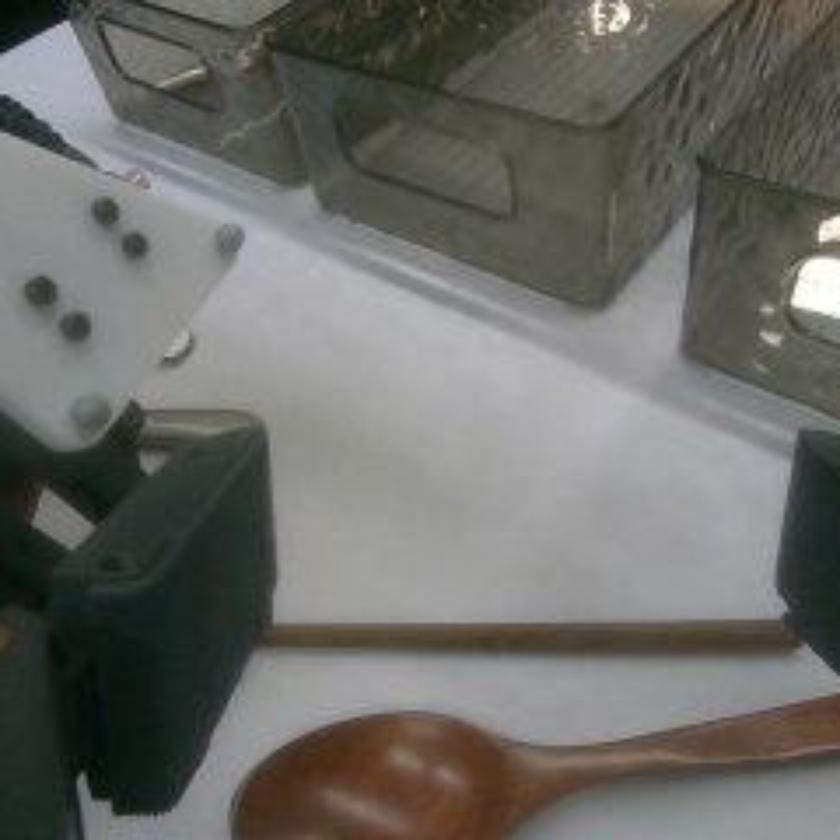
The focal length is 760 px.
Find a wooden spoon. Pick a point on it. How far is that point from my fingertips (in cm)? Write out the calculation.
Where the fingertips would meet: pixel (517, 465), depth ~ 11.2 cm
Wooden spoon: pixel (453, 778), depth ~ 17.4 cm
Ahead = object depth - fingertip depth = 17.4 - 11.2 = 6.2 cm
Right of the fingertips ~ -1.0 cm
Down from the fingertips ~ 7.6 cm
Total distance = sqrt(ahead**2 + right**2 + down**2) = sqrt(6.2**2 + (-1.0)**2 + 7.6**2) = 9.9 cm
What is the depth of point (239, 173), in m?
0.378
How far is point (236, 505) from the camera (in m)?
0.083
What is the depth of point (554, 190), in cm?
25.2
